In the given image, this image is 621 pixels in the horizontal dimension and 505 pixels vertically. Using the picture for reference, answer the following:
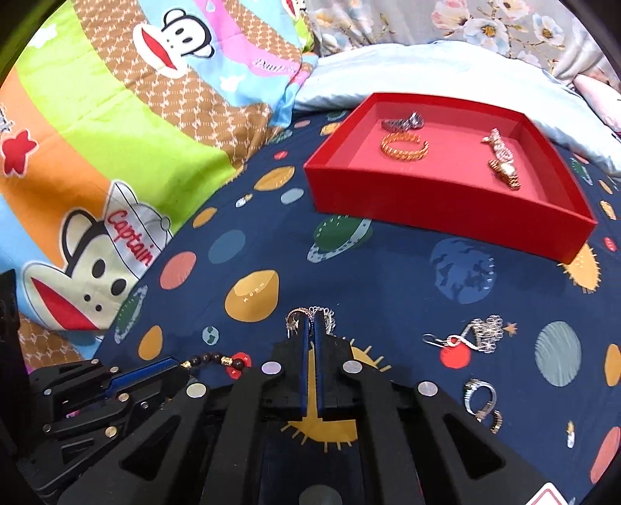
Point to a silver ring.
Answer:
(479, 396)

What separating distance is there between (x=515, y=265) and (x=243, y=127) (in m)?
0.407

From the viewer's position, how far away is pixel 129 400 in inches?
3.29

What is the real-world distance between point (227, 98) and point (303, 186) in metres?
0.309

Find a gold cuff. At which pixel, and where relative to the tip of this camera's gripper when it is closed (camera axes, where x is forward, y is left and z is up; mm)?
(404, 147), offset (126, -112, 176)

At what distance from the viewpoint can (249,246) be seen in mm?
213

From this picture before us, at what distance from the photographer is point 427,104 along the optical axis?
26.6cm

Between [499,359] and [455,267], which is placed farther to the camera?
[455,267]

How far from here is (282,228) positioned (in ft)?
0.711

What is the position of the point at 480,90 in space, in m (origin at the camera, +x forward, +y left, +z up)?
(0.285, -0.325, 0.329)

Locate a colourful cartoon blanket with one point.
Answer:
(97, 148)

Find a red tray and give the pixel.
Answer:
[427,206]

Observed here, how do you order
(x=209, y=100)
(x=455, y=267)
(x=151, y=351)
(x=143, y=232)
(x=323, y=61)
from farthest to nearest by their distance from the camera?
1. (x=323, y=61)
2. (x=209, y=100)
3. (x=143, y=232)
4. (x=151, y=351)
5. (x=455, y=267)

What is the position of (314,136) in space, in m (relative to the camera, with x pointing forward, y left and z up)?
(0.334, -0.004, 0.192)

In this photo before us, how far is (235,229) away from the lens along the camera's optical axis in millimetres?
235

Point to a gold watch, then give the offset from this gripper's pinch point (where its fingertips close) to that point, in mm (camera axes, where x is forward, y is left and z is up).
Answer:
(507, 171), offset (43, -200, 128)

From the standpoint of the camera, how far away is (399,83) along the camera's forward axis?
33.7 centimetres

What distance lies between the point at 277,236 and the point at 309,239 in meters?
0.031

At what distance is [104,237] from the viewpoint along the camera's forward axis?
212 mm

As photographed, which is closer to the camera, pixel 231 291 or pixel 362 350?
pixel 362 350

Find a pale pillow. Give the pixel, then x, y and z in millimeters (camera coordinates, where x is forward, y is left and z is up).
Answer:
[427,70], at (399, -285, 469)

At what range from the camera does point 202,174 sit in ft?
0.965

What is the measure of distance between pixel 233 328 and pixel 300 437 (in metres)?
0.091
